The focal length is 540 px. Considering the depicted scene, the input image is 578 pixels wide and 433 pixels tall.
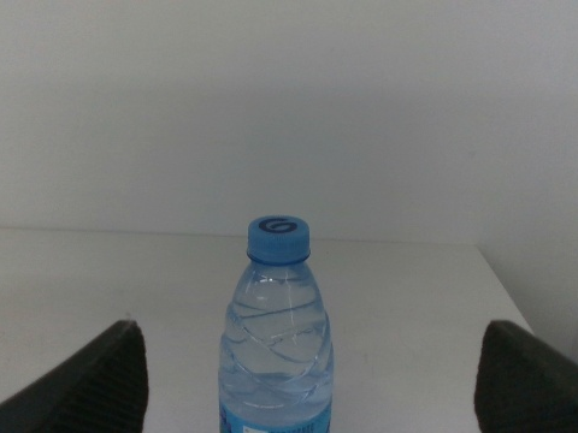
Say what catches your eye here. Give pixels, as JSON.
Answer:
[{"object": "small clear water bottle", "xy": [275, 331]}]

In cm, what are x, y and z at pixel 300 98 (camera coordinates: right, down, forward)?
(1.3, -13.0, 59.9)

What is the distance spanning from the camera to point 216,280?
1.801 ft

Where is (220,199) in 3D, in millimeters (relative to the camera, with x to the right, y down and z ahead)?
(-81, -21, 646)

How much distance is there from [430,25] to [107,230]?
436 millimetres

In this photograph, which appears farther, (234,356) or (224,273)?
(224,273)

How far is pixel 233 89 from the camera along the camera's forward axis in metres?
0.598

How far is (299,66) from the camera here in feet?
1.921

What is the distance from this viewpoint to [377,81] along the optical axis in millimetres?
588

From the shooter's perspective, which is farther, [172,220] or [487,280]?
[172,220]

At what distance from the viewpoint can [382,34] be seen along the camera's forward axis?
22.43 inches

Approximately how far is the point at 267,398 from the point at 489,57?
1.486 feet

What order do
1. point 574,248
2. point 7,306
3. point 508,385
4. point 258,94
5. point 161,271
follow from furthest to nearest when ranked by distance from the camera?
point 574,248 → point 258,94 → point 161,271 → point 7,306 → point 508,385

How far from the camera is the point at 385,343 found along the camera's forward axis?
18.17 inches

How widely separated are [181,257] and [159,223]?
8.2cm

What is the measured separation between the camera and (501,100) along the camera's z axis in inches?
23.26

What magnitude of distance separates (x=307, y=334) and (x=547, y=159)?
18.04 inches

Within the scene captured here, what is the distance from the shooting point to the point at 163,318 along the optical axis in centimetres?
47.7
